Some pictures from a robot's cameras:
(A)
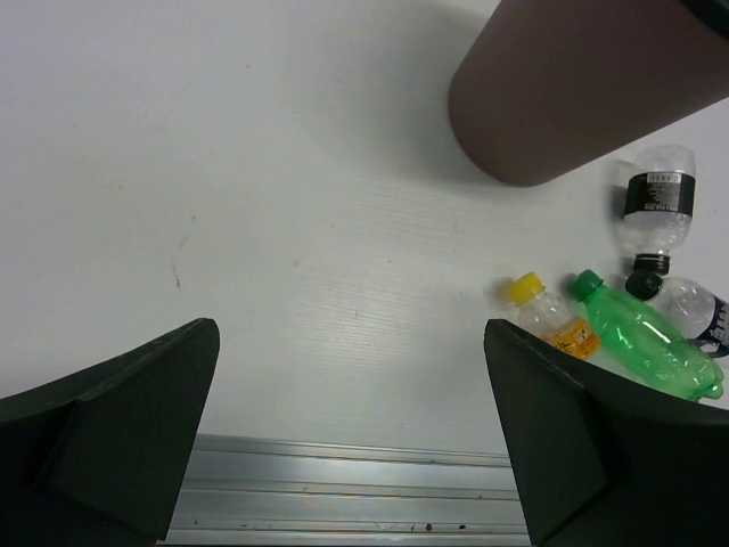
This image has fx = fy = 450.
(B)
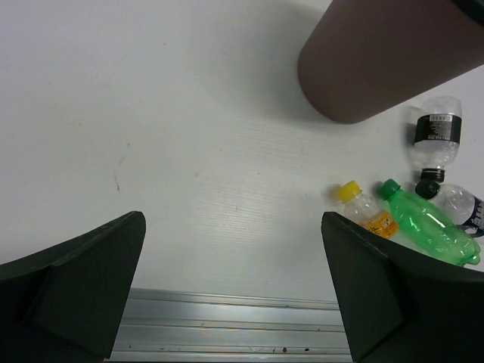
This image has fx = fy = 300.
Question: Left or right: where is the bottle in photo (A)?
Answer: right

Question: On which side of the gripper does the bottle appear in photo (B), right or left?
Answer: right

